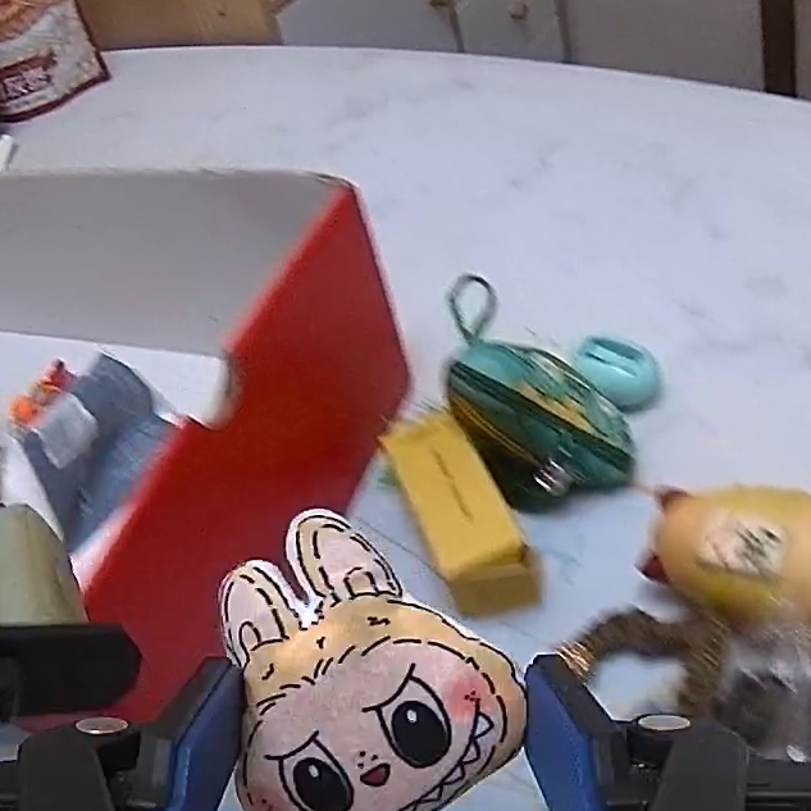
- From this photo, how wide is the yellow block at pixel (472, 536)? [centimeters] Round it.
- 3 cm.
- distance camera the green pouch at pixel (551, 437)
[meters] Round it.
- 0.34 m.
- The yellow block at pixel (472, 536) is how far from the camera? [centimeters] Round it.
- 33 cm.
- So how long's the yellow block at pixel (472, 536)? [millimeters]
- 81 mm.
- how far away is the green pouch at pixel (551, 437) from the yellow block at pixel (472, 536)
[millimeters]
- 48 mm.
